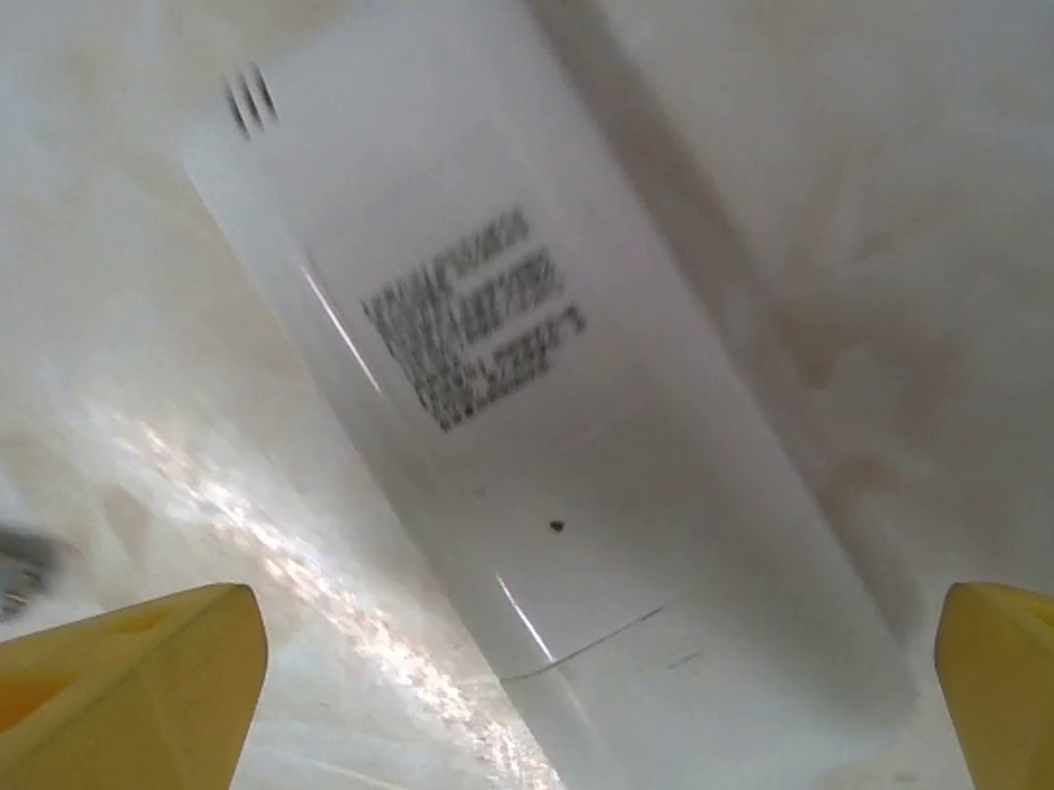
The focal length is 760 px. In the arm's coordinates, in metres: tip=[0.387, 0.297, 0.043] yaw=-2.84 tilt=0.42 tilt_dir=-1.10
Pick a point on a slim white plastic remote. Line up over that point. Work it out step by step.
Slim white plastic remote: at (558, 444)
Going straight down, the gripper lands at: (607, 588)
Gap right in the picture ≈ -0.006 m
Gap up in the picture ≈ 0.020 m
Picture right, in the arm's axes = (cos(yaw), sin(yaw)) = (cos(-2.84), sin(-2.84)) = (-0.955, -0.297)
Picture up, in the arm's axes = (-sin(yaw), cos(yaw)) = (0.297, -0.955)
Move = gap right × picture right + gap up × picture up = -0.006 × (-0.955, -0.297) + 0.020 × (0.297, -0.955) = (0.012, -0.017) m
Goal = tip + move = (0.387, 0.297) + (0.012, -0.017) = (0.399, 0.280) m
Distance to move = √(0.012² + (-0.017)²) = 0.021 m
Lined up before moving (within 0.02 m)? 0.021 ≥ 0.02, so no
